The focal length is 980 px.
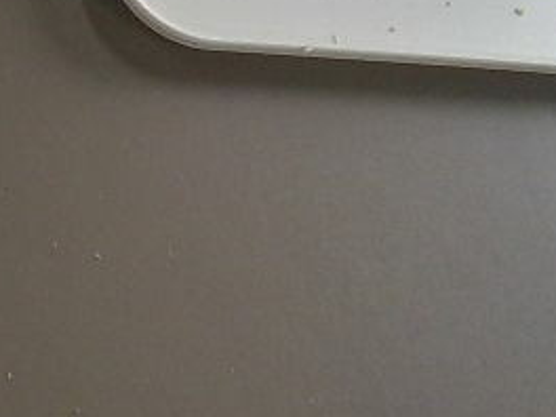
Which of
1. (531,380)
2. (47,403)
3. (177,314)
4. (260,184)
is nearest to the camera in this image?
(47,403)

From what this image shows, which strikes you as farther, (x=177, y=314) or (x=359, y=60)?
(x=359, y=60)

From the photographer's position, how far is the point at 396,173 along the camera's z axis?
1.120 ft

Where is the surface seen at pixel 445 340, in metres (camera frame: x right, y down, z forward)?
(0.055, 0.043, 0.333)

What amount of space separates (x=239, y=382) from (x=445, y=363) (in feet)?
0.239

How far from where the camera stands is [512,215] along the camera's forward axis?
1.165ft

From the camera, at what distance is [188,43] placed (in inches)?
12.33

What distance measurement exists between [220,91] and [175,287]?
0.222 feet

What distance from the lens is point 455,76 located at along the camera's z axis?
361 millimetres

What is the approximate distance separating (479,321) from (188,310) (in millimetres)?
103

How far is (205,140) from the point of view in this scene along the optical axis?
317 millimetres

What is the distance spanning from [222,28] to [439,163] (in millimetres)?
90

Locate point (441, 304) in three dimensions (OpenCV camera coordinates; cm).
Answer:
(5.4, 3.2, 33.6)

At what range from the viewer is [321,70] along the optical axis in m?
0.340

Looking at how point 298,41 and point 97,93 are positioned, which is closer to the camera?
point 97,93

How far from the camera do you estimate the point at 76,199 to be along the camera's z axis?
0.972 feet

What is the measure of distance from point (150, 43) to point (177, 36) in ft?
0.040

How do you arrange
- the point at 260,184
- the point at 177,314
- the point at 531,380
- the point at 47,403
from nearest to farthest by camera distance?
the point at 47,403, the point at 177,314, the point at 260,184, the point at 531,380

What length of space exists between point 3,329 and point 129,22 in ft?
0.351

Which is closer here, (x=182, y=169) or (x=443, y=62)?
(x=182, y=169)

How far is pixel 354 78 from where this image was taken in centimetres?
34.4

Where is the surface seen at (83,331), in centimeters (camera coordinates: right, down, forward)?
(-5.7, 3.6, 28.8)

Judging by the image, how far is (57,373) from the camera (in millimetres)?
282
